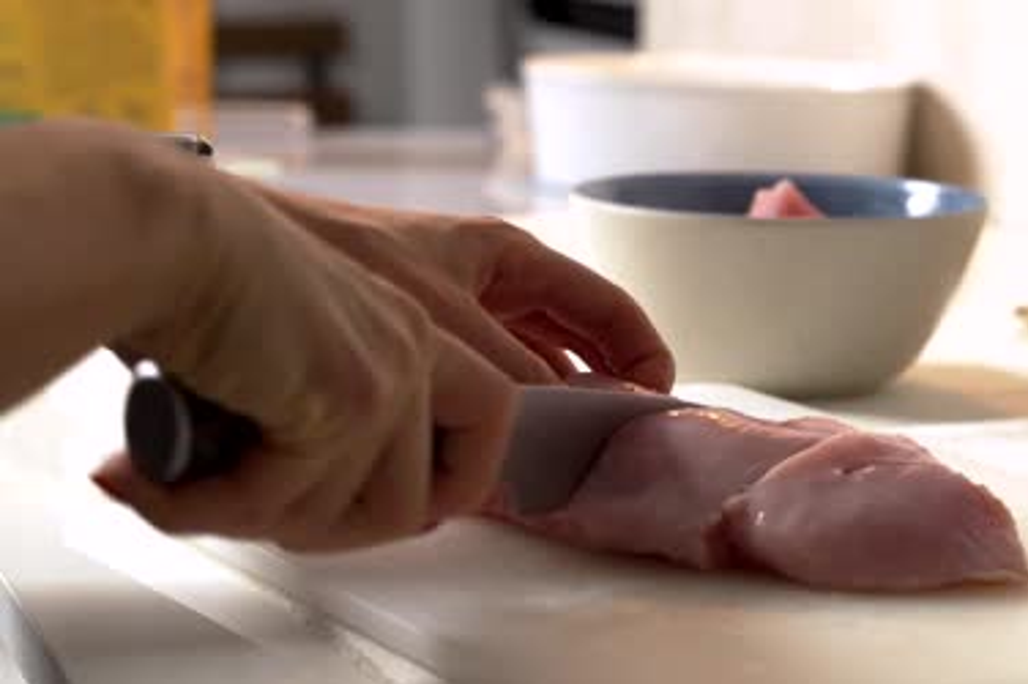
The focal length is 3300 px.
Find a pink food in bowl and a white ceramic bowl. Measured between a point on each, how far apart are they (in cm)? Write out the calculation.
Pink food in bowl: at (783, 203), depth ~ 138.7 cm
White ceramic bowl: at (786, 272), depth ~ 131.9 cm
Gap in the image plane ~ 3.1 cm
Depth gap = 138.7 - 131.9 = 6.8 cm
Straight-line distance = sqrt(gap in the image plane**2 + depth gap**2) = sqrt(3.1**2 + 6.8**2) = 7.5 cm
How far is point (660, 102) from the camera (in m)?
1.81
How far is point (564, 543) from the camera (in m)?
1.12
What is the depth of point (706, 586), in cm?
108.0
